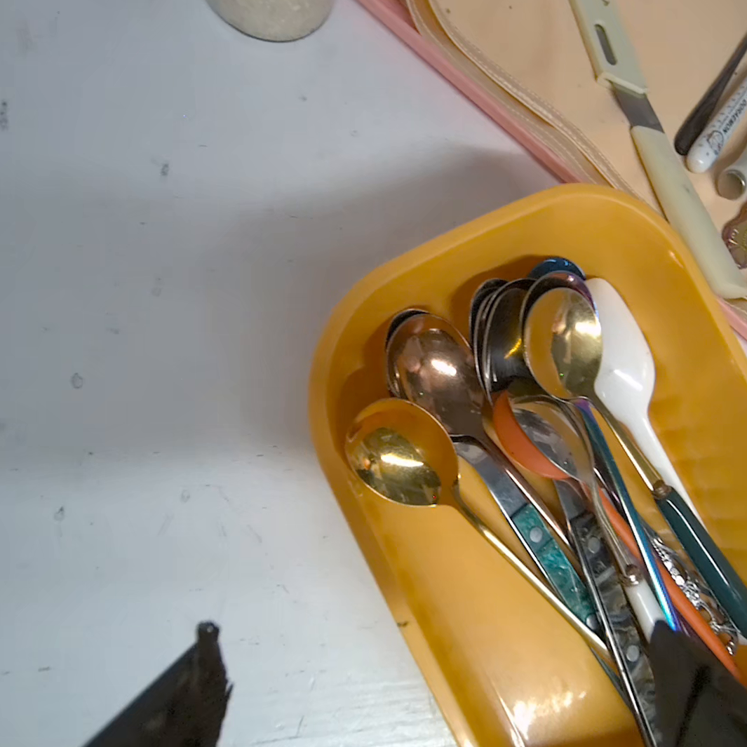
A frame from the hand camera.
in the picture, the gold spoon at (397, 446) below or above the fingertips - Above
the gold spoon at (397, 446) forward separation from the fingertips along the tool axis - 9 centimeters
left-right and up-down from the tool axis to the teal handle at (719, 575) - 13 centimeters right, then 9 centimeters down
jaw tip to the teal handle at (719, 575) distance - 19 centimeters
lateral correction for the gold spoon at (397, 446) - Left
